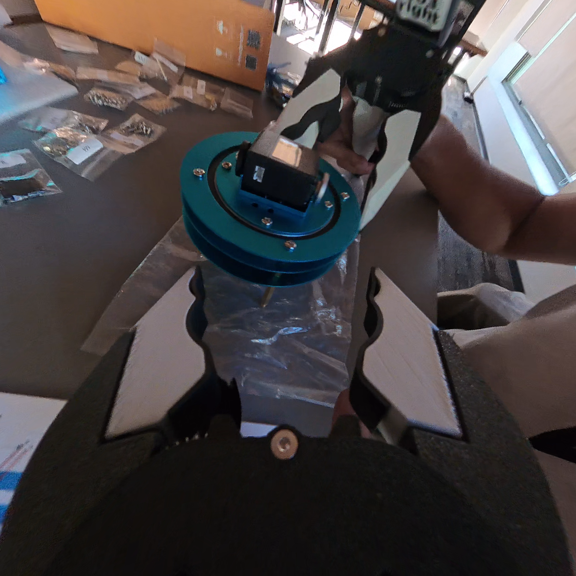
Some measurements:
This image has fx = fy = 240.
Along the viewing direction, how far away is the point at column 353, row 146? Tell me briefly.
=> Looks like 24.9 centimeters.
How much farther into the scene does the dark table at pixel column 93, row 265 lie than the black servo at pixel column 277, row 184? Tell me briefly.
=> 3.8 centimeters.
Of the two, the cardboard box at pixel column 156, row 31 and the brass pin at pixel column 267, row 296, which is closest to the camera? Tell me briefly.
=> It looks like the brass pin is nearer.
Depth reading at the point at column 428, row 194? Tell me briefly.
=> I'd estimate 37.5 centimeters.
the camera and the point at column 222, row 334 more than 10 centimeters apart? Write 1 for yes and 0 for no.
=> 1
